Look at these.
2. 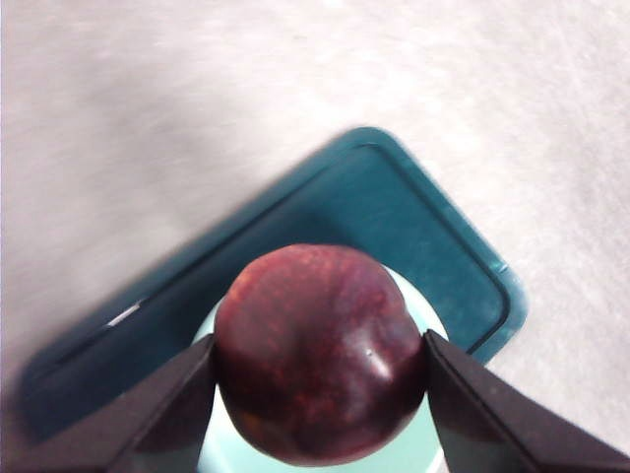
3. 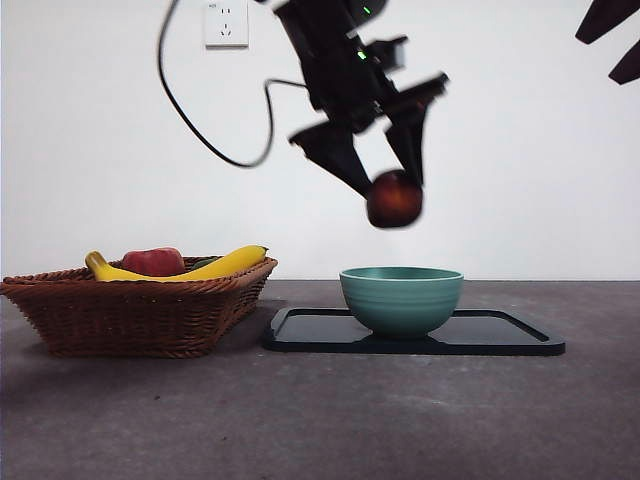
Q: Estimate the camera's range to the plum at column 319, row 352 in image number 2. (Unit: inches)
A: 4in
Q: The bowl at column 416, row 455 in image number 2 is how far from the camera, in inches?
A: 8in
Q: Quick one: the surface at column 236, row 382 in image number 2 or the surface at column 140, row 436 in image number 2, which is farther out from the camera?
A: the surface at column 236, row 382 in image number 2
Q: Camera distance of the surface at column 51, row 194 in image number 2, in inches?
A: 10in
